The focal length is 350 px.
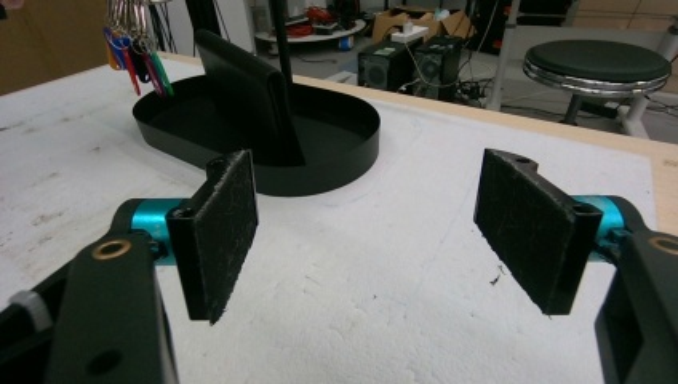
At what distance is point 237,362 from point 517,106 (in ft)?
6.652

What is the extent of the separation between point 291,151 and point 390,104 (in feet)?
0.593

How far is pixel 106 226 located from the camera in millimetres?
272

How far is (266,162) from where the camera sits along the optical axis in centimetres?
32.9

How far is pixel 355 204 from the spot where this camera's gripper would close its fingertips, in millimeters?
165

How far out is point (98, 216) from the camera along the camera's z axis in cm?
28.3

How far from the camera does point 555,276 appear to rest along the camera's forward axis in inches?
3.03

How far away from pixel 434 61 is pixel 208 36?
145.0 cm

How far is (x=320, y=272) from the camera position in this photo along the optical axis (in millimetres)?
224

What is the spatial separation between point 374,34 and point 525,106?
1.246m

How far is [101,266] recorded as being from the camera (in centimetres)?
6.5

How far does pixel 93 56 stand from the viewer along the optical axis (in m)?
1.720

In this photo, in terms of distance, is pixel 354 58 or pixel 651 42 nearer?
pixel 651 42

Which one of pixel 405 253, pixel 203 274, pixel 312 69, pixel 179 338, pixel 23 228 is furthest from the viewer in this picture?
pixel 312 69

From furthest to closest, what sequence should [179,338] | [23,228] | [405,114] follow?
[405,114]
[23,228]
[179,338]

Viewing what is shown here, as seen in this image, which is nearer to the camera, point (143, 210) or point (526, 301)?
point (143, 210)

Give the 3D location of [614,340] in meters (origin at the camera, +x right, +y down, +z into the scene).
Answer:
(0.054, 0.029, 0.068)

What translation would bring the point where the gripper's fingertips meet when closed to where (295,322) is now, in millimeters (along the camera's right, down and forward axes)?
(-34, 68, 84)

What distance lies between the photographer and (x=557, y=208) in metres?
0.075

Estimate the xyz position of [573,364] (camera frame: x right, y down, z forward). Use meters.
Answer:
(0.115, 0.085, 0.170)

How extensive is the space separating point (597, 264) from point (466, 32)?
250.3 centimetres

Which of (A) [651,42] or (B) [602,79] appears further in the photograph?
(A) [651,42]

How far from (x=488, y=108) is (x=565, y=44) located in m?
0.746

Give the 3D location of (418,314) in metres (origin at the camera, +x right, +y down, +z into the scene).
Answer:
(0.045, 0.069, 0.196)

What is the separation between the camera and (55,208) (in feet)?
0.964

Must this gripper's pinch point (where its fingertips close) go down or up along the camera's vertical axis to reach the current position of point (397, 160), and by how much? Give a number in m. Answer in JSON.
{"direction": "up", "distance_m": 0.035}

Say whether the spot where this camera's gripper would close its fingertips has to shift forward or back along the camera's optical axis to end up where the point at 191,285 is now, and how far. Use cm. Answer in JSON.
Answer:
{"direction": "back", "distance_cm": 3.4}
